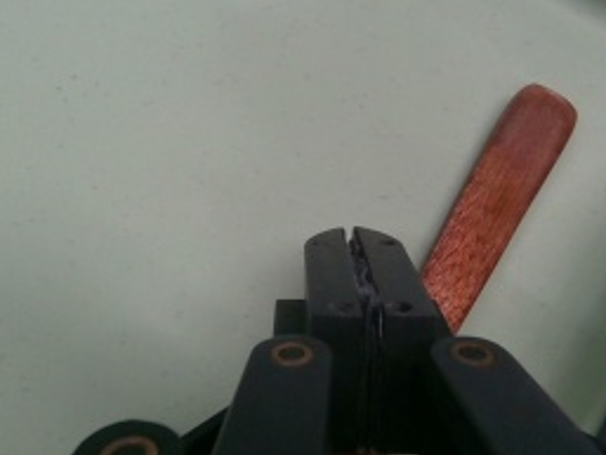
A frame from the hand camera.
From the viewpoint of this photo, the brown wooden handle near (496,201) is 11.8 centimeters away.
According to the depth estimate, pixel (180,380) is 11.1 centimeters from the camera.
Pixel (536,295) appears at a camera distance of 11.5 centimeters.
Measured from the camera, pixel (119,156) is 12.8 centimeters away.
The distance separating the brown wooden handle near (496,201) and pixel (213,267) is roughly 6.7 centimeters.
